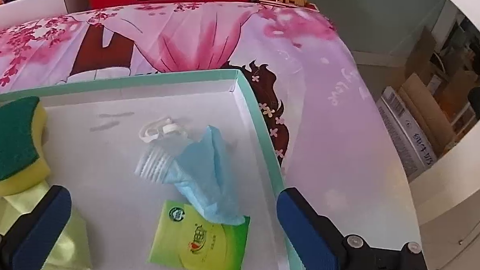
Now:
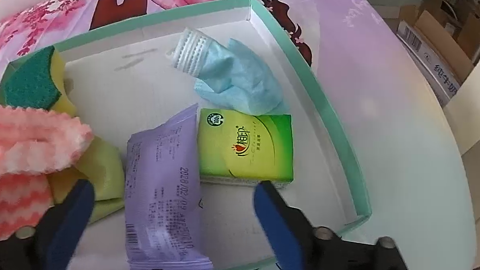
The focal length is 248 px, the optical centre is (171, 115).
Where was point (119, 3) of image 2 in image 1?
[105, 45]
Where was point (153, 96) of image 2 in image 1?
[122, 169]
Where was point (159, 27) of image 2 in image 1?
[137, 90]
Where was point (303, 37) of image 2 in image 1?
[284, 117]
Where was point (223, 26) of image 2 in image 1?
[204, 96]
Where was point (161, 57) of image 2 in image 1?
[135, 124]
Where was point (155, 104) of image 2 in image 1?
[124, 178]
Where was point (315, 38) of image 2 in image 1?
[295, 121]
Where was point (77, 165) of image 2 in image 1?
hidden
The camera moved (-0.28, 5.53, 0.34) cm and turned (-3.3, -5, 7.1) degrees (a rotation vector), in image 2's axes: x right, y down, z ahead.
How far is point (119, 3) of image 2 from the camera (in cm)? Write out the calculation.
Match in image 1: (105, 45)
Lens distortion: too large to triangulate
Depth by eye: about 32.6 cm
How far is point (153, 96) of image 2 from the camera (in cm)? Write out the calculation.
Match in image 1: (122, 169)
Lens distortion: small
Without the rotation = (122, 169) rotated by (3.3, 5, -7.1) degrees = (151, 158)
Parallax in y = 158 - 96 = 62 px
Pixels from centre = 158 - 115 = 43 px
Depth = (focal length * move down - pixels from centre * move ahead) / parallax = (248 * 5.53 - 43 * 0.34) / 62 = (1371.44 - 14.62) / 62 = 1356.82 / 62 = 21.9 cm
